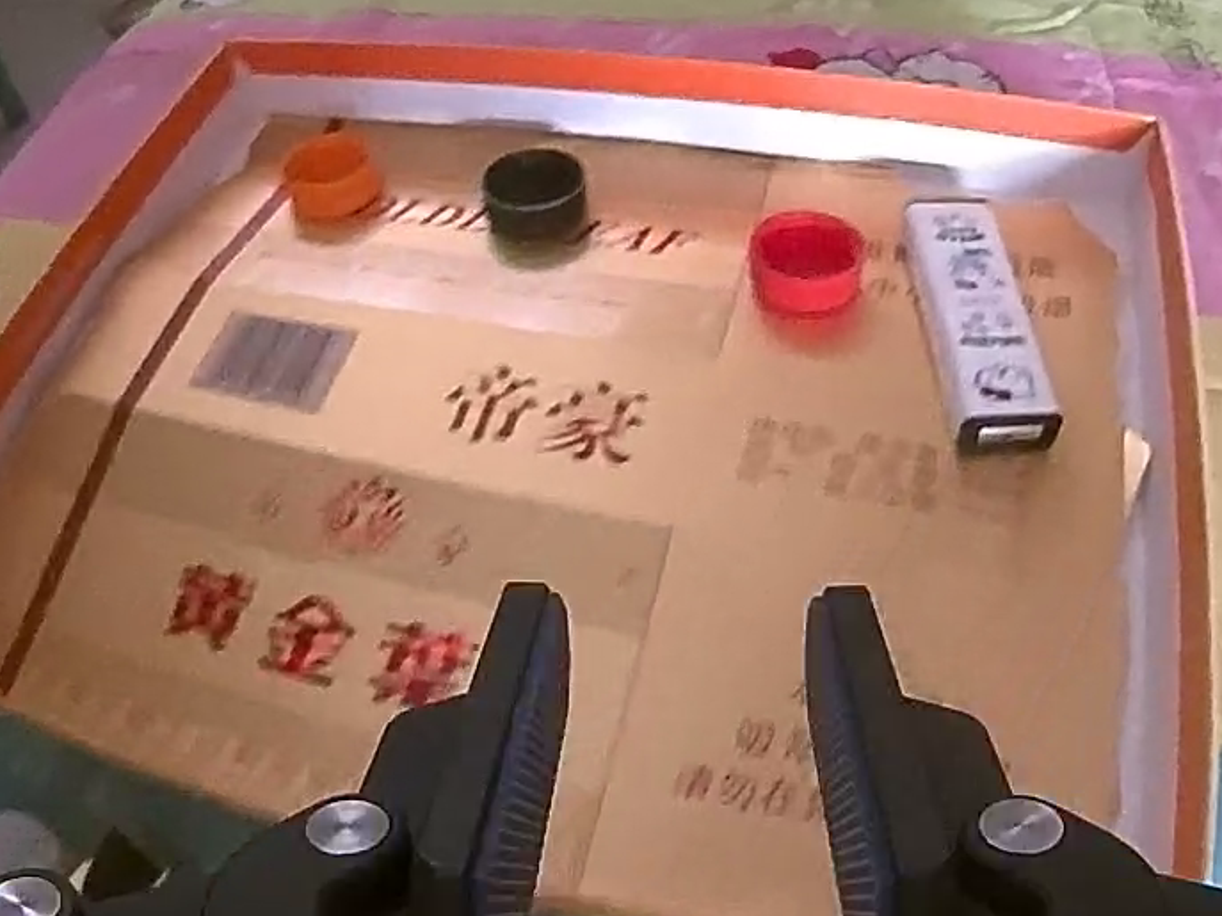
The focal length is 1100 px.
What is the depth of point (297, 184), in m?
0.312
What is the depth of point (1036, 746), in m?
0.206
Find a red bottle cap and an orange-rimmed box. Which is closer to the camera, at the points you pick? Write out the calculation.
Red bottle cap: at (808, 258), depth ~ 29.5 cm
Orange-rimmed box: at (88, 555), depth ~ 23.9 cm
Depths: 23.9 < 29.5
Answer: orange-rimmed box
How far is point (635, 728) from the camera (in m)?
0.213
